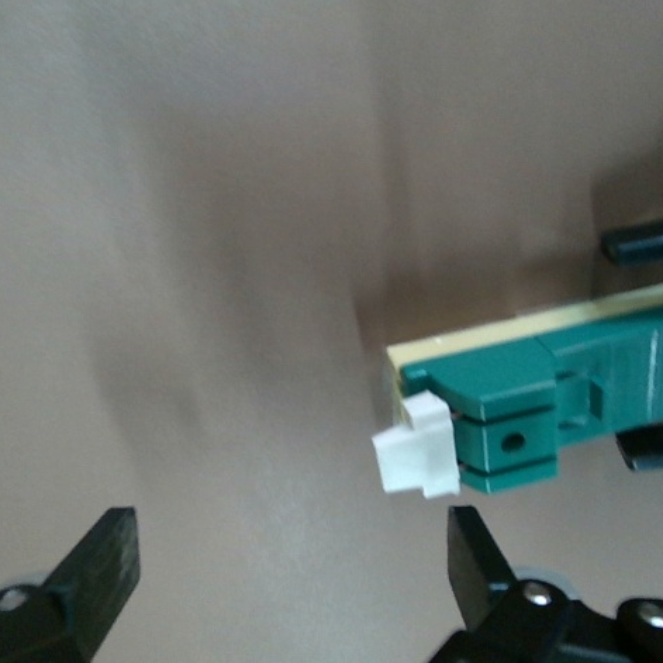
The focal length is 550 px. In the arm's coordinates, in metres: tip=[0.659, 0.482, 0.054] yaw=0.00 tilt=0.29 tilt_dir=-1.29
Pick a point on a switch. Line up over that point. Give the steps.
Switch: pixel (565, 396)
Where the gripper would land: (287, 415)
Offset right in the image ≈ 0.101 m
Offset up in the image ≈ 0.018 m
Image right, in the arm's axes = (cos(yaw), sin(yaw)) = (cos(0.00), sin(0.00)) = (1.000, 0.000)
Image up, in the arm's axes = (-sin(yaw), cos(yaw)) = (0.000, 1.000)
Move = offset right * image right + offset up * image up = 0.101 * (1.000, 0.000) + 0.018 * (0.000, 1.000) = (0.101, 0.018) m
New position = tip + move = (0.659, 0.482) + (0.101, 0.018) = (0.760, 0.500) m
Length of the move = sqrt(0.101^2 + 0.018^2) = 0.103 m
Already lined up (within 0.02 m)? 0.103 >= 0.02, so no
